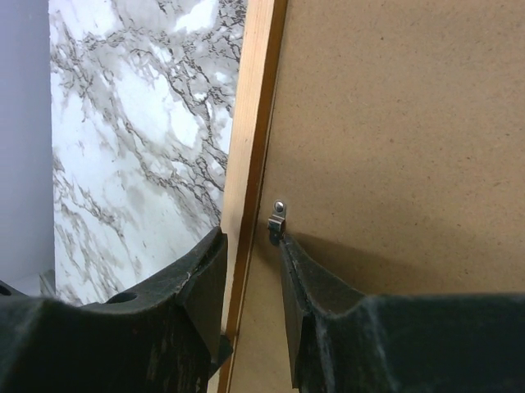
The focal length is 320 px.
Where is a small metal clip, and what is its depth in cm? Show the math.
Position in the image: (277, 219)
Edge pixels: (275, 245), (278, 200)
Span in pixels = sqrt((278 - 275)^2 + (245 - 200)^2) = 45 px
Physical span ≈ 2.2 cm
Distance = focal length * physical span / span in pixels = 320 * 2.2 / 45 = 15.6 cm
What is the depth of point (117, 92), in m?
0.258
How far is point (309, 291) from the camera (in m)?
0.079
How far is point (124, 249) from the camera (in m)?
0.295
